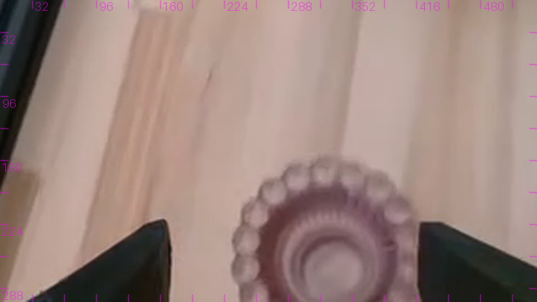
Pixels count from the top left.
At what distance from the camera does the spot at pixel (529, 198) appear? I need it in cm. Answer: 19.9 cm
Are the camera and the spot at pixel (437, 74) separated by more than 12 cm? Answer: yes
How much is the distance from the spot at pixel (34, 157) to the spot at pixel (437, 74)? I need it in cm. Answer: 16.0 cm
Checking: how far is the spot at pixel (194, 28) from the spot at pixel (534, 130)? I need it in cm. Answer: 13.5 cm
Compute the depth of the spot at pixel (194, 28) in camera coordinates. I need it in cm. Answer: 23.9 cm
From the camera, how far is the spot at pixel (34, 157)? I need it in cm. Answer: 23.2 cm
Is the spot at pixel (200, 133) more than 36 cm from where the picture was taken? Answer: no
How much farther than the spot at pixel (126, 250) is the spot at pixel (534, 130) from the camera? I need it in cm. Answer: 11.5 cm
